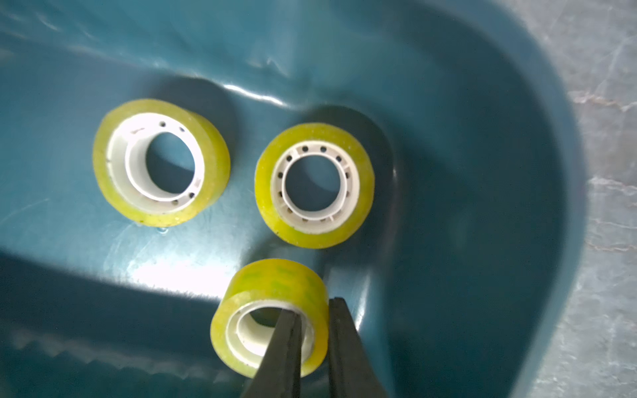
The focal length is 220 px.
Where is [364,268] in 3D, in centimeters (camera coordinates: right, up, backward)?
(2.5, -3.5, -11.2)

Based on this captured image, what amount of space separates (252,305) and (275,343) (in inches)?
0.57

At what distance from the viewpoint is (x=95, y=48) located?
9.1 cm

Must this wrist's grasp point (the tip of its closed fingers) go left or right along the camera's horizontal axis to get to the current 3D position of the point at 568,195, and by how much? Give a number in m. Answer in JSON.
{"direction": "right", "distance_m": 0.052}

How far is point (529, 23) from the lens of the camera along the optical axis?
10.2 centimetres

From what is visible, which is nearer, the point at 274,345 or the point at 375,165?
the point at 274,345

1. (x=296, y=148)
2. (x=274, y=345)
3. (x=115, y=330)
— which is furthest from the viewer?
(x=115, y=330)

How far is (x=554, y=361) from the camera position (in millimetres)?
133

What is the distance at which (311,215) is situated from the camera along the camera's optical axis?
100mm

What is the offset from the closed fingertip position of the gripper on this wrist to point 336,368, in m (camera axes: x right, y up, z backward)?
(0.006, 0.004, 0.032)

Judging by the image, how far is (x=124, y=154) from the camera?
3.52 inches

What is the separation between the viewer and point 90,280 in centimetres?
10.8

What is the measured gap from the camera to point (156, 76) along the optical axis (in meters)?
0.094

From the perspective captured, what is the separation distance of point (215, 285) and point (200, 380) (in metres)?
0.048

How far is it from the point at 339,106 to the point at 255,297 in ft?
0.257

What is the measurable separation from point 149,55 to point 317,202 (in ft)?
0.300

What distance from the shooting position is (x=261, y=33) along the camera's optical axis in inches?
3.01

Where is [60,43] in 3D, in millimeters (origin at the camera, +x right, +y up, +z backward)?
(-104, 57, -91)

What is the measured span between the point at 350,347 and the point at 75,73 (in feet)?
0.476

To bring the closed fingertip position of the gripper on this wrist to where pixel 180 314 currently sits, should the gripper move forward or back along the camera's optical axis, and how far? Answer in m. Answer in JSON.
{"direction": "forward", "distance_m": 0.018}

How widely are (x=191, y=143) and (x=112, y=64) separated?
49mm

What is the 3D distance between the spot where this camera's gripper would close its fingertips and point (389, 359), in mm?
35

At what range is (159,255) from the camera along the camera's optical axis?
0.108 m

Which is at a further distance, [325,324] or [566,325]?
[566,325]

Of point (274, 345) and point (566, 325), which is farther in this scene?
point (566, 325)

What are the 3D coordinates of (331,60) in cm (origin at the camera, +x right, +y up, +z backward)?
(0.6, 4.3, -7.7)

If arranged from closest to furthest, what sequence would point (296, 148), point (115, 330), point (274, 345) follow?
point (274, 345), point (296, 148), point (115, 330)
